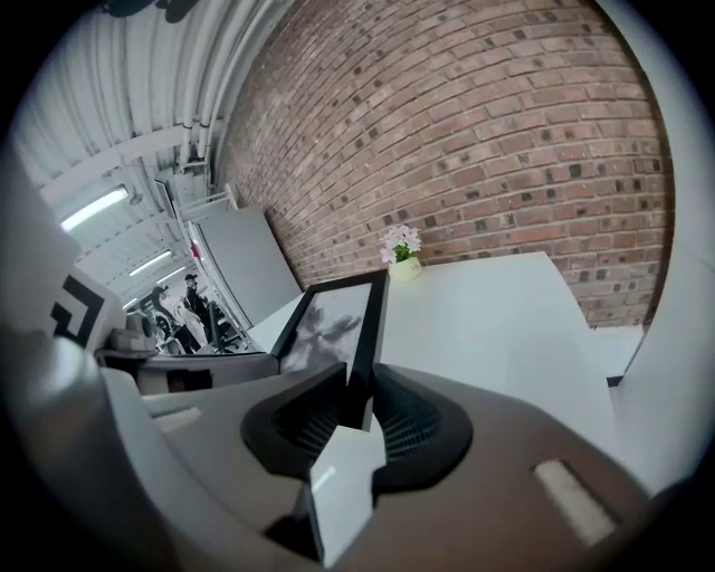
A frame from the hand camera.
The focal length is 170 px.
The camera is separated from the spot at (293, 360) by 14.1 cm.
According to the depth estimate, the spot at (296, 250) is 125.8 cm from the camera.
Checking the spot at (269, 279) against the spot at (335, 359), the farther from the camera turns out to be the spot at (269, 279).
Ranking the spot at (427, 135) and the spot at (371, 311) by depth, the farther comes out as the spot at (427, 135).
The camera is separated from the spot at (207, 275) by 108.5 cm.
